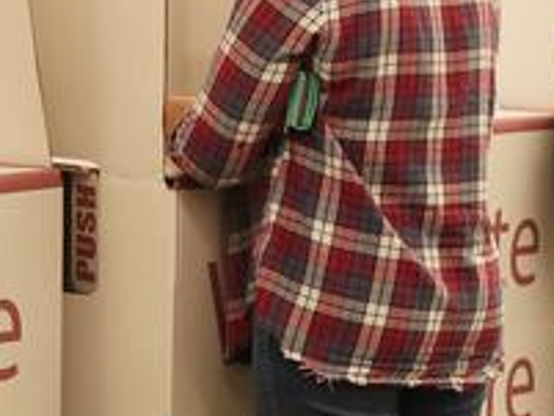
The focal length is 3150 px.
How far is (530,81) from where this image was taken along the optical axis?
4655 millimetres

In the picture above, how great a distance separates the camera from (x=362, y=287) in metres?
3.67

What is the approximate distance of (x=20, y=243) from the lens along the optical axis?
12.6 feet

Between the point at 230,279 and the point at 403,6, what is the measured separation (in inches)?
20.2

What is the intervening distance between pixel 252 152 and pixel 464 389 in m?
0.38

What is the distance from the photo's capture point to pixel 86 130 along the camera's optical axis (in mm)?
3971

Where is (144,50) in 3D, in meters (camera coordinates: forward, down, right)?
(3.91, -0.20, -0.16)

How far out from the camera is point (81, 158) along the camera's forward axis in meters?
3.98

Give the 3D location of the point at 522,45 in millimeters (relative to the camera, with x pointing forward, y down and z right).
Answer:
(4667, -241, 363)

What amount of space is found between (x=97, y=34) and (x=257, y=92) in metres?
0.37

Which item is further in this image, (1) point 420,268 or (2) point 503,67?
(2) point 503,67

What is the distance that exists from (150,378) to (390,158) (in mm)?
494

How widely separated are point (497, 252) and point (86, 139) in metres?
0.55

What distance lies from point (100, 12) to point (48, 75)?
119 millimetres

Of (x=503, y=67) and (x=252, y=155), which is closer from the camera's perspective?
(x=252, y=155)

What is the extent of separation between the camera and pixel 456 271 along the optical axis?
3.73 m

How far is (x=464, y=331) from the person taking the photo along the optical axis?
3.72 meters

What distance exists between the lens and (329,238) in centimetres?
368

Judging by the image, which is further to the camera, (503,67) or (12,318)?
(503,67)

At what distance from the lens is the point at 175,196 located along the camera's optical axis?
153 inches

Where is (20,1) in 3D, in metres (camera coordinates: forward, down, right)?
(3.90, -0.26, -0.32)
